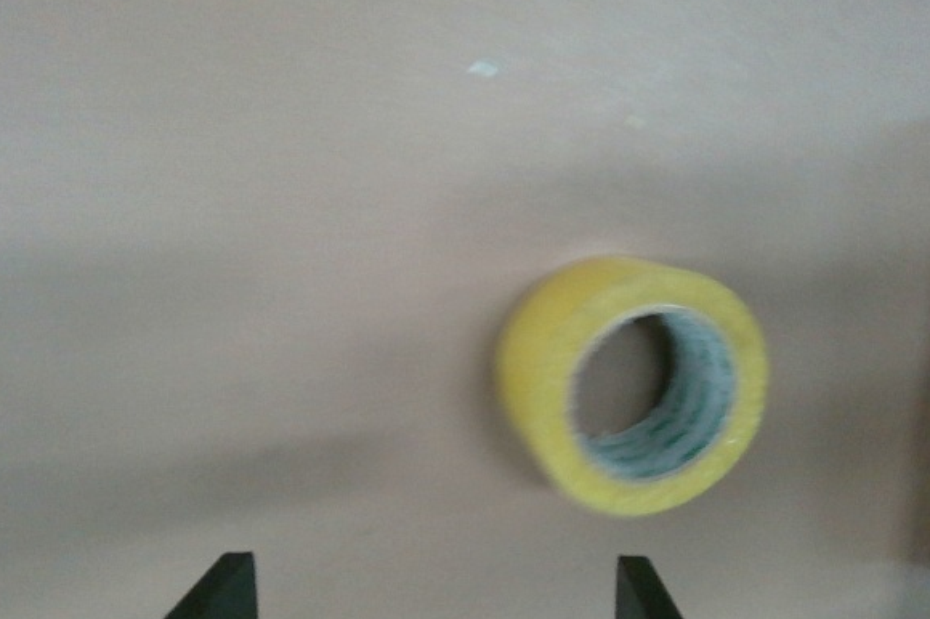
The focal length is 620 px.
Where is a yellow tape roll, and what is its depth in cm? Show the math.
Location: (642, 470)
Opposite edges: (564, 268), (709, 486)
Size in the image = √((709 - 564)² + (486 - 268)²) = 262 px
Physical size ≈ 11.6 cm
Distance from the camera = focal length · physical size / size in the image = 620 · 11.6 / 262 = 27.5 cm
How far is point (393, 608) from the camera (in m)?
0.31
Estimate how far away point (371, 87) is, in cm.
24.5
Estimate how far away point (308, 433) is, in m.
0.28
